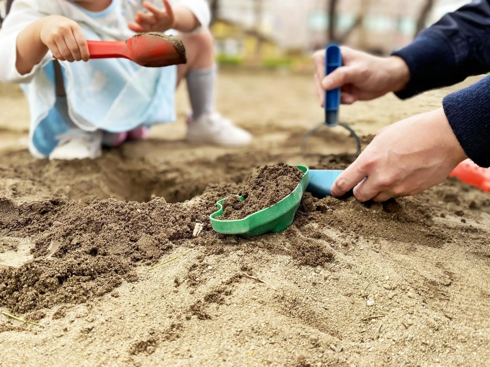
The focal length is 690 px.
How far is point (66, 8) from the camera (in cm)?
107.3
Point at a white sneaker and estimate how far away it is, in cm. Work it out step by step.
Location: (216, 131)
Edges: (187, 125), (251, 137)
Apparent span = √((251 - 187)² + (137 - 125)²) = 65 px
Physical span ≈ 13.2 cm
Distance = focal length · physical span / apparent span = 690 · 13.2 / 65 = 140.1 cm
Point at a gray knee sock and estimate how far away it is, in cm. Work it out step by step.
Location: (201, 90)
Edges: (199, 117), (203, 69)
Apparent span = √((203 - 199)² + (117 - 69)²) = 48 px
Physical span ≈ 9.7 cm
Distance = focal length · physical span / apparent span = 690 · 9.7 / 48 = 139.4 cm
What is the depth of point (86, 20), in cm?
109.2
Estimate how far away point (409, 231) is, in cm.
85.1
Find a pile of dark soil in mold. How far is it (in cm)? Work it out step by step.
Location: (262, 191)
Edges: (216, 218), (299, 169)
Apparent span = √((299 - 216)² + (218 - 169)²) = 96 px
Physical span ≈ 11.6 cm
Distance = focal length · physical span / apparent span = 690 · 11.6 / 96 = 83.4 cm
